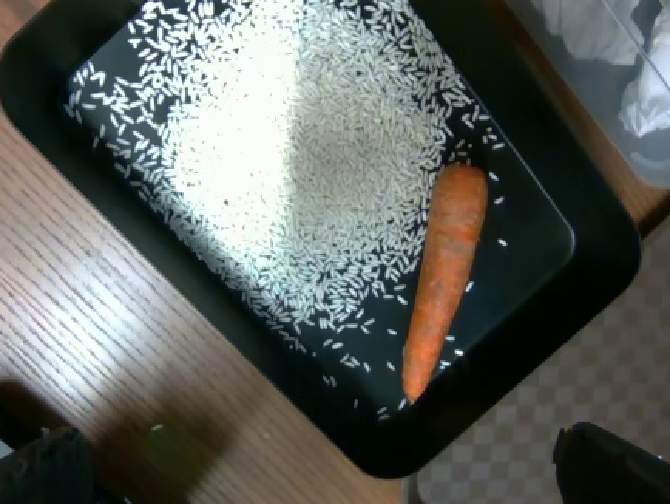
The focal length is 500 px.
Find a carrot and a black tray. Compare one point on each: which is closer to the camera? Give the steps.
Carrot: pixel (459, 206), depth: about 24.8 cm
Black tray: pixel (551, 279), depth: about 29.1 cm
Depths: 24.8 < 29.1
Answer: carrot
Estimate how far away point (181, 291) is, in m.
0.242
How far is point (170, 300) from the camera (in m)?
0.268
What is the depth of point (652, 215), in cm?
29.4
